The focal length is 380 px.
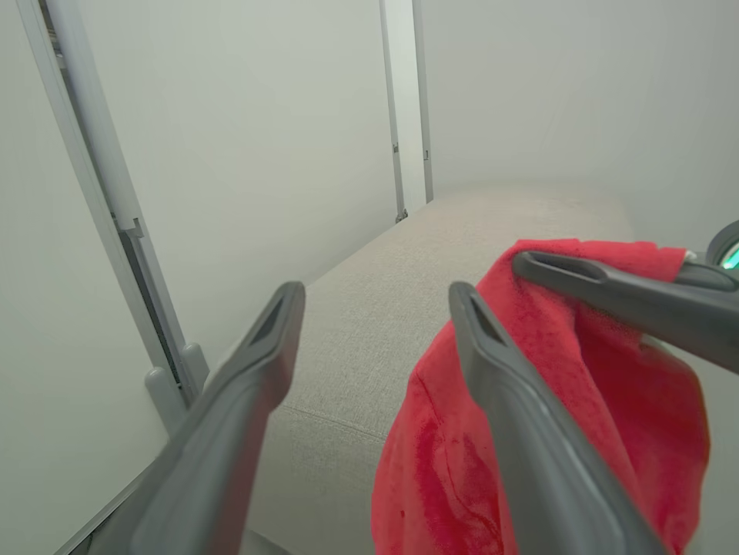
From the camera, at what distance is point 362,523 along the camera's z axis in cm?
36.7

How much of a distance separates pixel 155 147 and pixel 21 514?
1.901 ft

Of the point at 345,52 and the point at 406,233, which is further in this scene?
the point at 345,52

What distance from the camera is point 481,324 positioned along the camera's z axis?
0.291 ft

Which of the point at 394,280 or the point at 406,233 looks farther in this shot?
the point at 406,233

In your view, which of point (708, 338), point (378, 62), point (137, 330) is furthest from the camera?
point (378, 62)

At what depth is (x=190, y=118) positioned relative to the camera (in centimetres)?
69.9

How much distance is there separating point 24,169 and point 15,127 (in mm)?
54

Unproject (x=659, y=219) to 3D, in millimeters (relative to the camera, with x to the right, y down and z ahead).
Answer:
(797, -160, 979)

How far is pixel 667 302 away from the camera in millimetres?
117

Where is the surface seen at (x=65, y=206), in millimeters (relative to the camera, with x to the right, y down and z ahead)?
(-437, -101, 547)

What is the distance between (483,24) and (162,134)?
0.890 metres

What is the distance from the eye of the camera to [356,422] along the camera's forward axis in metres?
0.371

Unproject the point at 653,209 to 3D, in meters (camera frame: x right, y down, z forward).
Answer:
(0.778, -0.186, 0.974)

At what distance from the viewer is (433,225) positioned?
78.7 cm

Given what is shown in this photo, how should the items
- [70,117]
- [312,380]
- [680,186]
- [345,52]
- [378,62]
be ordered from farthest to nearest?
[378,62] → [345,52] → [680,186] → [70,117] → [312,380]

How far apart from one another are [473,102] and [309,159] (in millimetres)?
533

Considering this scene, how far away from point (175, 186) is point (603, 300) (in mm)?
733

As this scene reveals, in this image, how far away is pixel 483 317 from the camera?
0.090 meters

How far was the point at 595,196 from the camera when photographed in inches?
34.30

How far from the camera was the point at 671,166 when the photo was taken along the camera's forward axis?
0.915 m

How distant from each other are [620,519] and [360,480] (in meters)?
0.347

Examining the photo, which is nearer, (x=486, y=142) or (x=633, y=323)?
(x=633, y=323)
